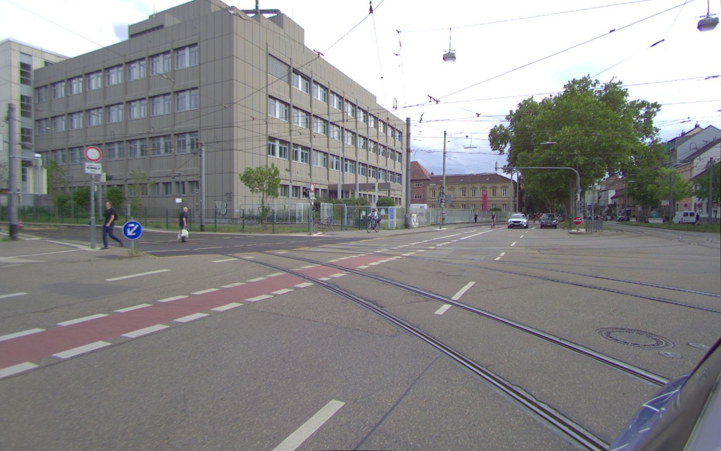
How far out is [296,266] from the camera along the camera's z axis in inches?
399

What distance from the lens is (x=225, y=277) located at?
864 centimetres

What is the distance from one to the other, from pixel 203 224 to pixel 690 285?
3211cm

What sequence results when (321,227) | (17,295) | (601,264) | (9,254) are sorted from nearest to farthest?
(17,295) → (601,264) → (9,254) → (321,227)

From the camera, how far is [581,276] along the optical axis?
8847 millimetres

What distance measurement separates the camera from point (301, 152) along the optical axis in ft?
164

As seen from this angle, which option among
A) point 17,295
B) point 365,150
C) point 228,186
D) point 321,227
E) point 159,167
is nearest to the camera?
point 17,295

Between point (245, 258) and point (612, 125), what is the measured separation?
43.3 m

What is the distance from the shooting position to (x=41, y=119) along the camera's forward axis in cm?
5566

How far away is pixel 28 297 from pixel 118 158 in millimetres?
48281

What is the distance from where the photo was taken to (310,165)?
51.4 m

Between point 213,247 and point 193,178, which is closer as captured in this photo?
point 213,247

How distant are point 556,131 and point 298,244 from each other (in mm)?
37962

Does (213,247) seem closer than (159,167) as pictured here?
Yes

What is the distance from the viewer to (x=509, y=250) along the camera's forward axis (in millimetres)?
14610

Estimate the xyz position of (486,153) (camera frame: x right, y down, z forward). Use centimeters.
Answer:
(1122, -563, 3199)

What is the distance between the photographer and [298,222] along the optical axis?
36.3m

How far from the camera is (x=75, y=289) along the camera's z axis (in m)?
7.36

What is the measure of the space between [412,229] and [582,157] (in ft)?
68.7

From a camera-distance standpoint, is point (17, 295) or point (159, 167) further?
point (159, 167)

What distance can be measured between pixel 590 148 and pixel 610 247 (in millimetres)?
28559

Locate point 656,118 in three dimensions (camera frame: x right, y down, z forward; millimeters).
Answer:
(46914, -15300, 58053)

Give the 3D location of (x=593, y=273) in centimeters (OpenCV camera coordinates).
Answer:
(592, 126, 930)
